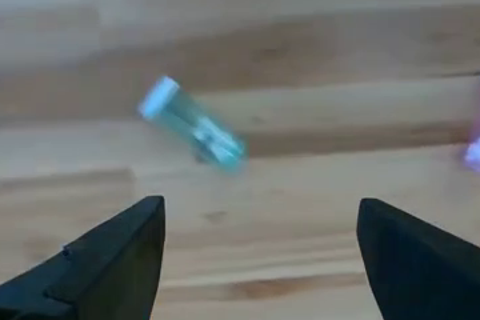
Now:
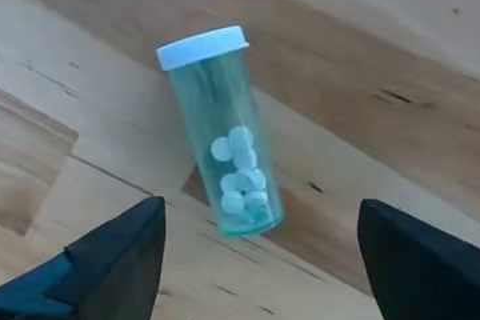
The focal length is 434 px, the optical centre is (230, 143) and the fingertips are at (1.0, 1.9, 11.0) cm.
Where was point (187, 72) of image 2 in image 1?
[157, 112]
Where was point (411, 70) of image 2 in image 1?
[265, 34]
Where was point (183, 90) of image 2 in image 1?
[161, 119]
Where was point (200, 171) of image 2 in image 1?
[195, 151]
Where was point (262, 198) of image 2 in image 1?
[232, 144]
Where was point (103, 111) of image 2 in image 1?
[131, 151]
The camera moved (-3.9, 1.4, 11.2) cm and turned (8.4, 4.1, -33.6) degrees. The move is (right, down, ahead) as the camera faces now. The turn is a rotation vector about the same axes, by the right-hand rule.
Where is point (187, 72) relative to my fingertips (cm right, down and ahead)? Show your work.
Same point in image 1: (157, 112)
Lens distortion: small
With the camera's turn undone = (157, 112) rotated by (-8.4, -4.1, 33.6) degrees = (138, 128)
Parallax in y = 128 - 72 = 56 px
Pixels from centre = 128 - 143 = -15 px
Depth = (focal length * move down - pixels from centre * move ahead) / parallax = (434 * 1.4 - (-15) * 11.2) / 56 = (607.6 - (-168)) / 56 = 775.6 / 56 = 13.8 cm
Right of the camera = (x - centre x) * depth / focal length = (187 - 230) * 13.8 / 434 = -1.4 cm
Down from the camera = (y - centre y) * depth / focal length = (72 - 143) * 13.8 / 434 = -2.3 cm
Offset = (right, down, depth) - fingertips = (-1.4, -2.3, 13.8) - (1.0, 1.9, 11.0) = (-2.4, -4.2, 2.8) cm
Would closing now pinch that exact spot? no
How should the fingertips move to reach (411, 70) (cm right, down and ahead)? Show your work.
Same point in image 1: (265, 34)
Lens distortion: small
With the camera's turn undone = (265, 34) rotated by (-8.4, -4.1, 33.6) degrees = (270, 124)
Parallax in x = 270 - 411 = -141 px
Pixels from centre = 270 - 230 = 40 px
Depth = (focal length * move right - pixels from centre * move ahead) / parallax = (434 * (-3.9) - 40 * 11.2) / (-141) = (-1692.6 - 448) / (-141) = -2140.6 / (-141) = 15.2 cm
Right of the camera = (x - centre x) * depth / focal length = (411 - 230) * 15.2 / 434 = 6.3 cm
Down from the camera = (y - centre y) * depth / focal length = (70 - 143) * 15.2 / 434 = -2.6 cm
Offset = (right, down, depth) - fingertips = (6.3, -2.6, 15.2) - (1.0, 1.9, 11.0) = (5.3, -4.5, 4.2) cm
Would closing now pinch that exact spot? no
